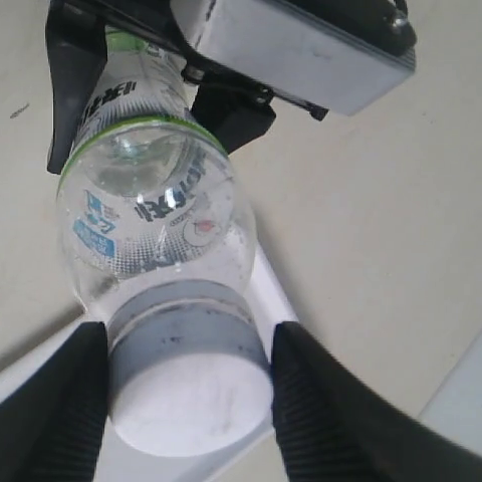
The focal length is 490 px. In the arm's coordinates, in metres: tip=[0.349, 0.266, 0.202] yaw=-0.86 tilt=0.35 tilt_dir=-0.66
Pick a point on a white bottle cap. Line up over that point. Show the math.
White bottle cap: at (189, 393)
Going straight down, the gripper lands at: (66, 178)
Error right in the image ≈ -0.009 m (measured parallel to the ground, though from here the point appears right of the landing spot)
Error up in the image ≈ 0.008 m (measured parallel to the ground, though from here the point appears below the landing spot)
Image right, in the arm's axes = (cos(yaw), sin(yaw)) = (cos(-0.86), sin(-0.86)) = (0.652, -0.758)
Image up, in the arm's axes = (-sin(yaw), cos(yaw)) = (0.758, 0.652)
Move = error right · image right + error up · image up = -0.009 · (0.652, -0.758) + 0.008 · (0.758, 0.652) = (0.000, 0.012) m
Target = tip + move = (0.349, 0.266) + (0.000, 0.012) = (0.349, 0.278) m
Distance to move = √(0.000² + 0.012²) = 0.012 m
Lined up to begin with (within 0.02 m)? 0.012 < 0.02, so yes
